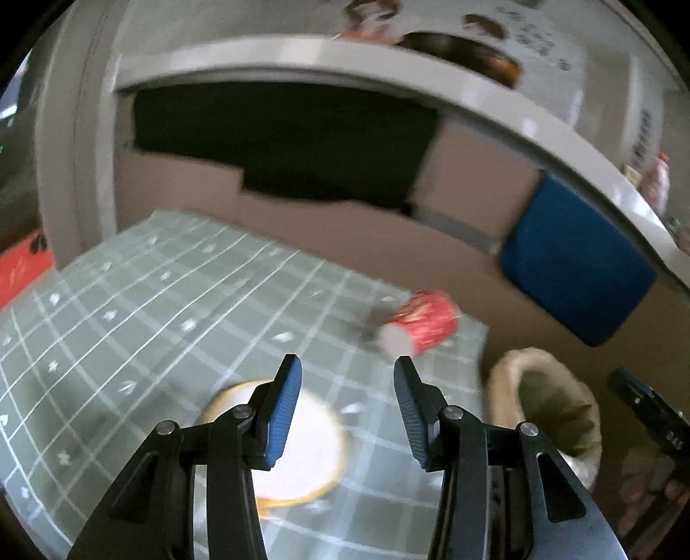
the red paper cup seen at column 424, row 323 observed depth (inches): 11.3
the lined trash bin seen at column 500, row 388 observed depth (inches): 10.5
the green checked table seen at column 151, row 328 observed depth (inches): 8.8
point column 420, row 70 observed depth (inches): 9.8
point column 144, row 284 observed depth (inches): 10.4
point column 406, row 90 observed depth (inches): 10.9
